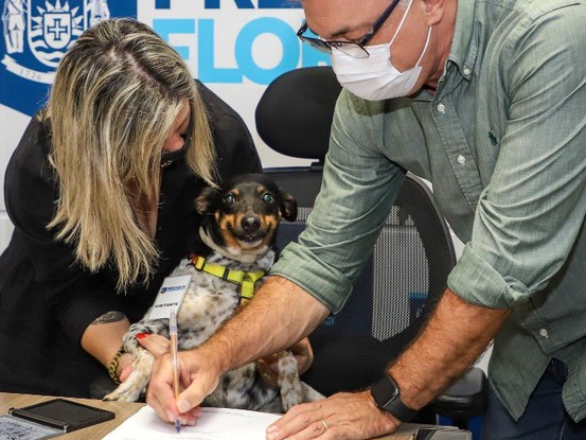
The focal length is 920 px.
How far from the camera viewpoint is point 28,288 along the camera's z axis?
7.99ft

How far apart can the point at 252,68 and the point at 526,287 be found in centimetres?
175

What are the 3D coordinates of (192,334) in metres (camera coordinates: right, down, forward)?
(-0.26, 0.30, 2.42)

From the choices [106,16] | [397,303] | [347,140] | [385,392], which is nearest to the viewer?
[385,392]

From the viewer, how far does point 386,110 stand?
6.02ft

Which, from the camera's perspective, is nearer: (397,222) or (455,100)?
(455,100)

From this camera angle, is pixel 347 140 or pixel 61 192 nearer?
pixel 347 140

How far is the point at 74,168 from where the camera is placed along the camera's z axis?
7.15 feet

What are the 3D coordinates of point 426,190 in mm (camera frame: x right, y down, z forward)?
(325, -72, 2215)

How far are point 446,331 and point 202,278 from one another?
0.99 meters

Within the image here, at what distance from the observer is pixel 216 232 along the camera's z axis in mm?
2365

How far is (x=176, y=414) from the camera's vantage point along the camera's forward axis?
1528mm

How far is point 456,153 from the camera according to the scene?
1.71 m

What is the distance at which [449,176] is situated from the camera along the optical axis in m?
1.76

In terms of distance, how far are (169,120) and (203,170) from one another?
0.63ft

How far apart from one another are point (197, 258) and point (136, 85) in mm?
520

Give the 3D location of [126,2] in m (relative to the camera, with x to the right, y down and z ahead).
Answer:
(-0.56, -0.73, 3.08)

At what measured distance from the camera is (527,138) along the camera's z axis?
4.66 ft

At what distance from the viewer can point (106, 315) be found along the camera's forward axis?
7.63 feet

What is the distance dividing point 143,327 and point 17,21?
1.43m

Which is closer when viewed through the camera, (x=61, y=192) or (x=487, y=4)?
(x=487, y=4)

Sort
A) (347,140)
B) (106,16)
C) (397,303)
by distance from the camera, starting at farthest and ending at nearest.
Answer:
1. (106,16)
2. (397,303)
3. (347,140)

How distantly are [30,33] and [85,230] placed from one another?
49.9 inches
